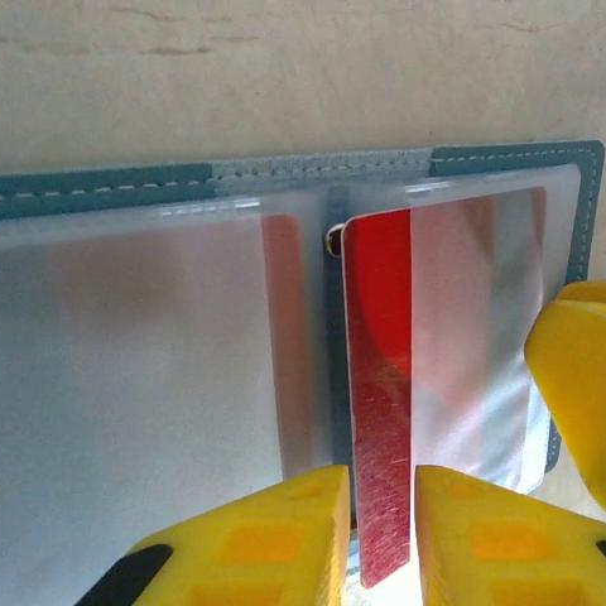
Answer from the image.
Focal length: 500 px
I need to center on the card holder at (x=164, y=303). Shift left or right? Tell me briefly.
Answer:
Left!
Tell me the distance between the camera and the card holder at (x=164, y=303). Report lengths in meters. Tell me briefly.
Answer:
It's roughly 0.077 meters from the lens.
